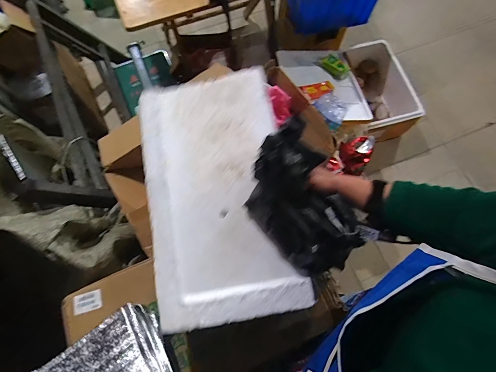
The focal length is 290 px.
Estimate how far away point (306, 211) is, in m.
0.481
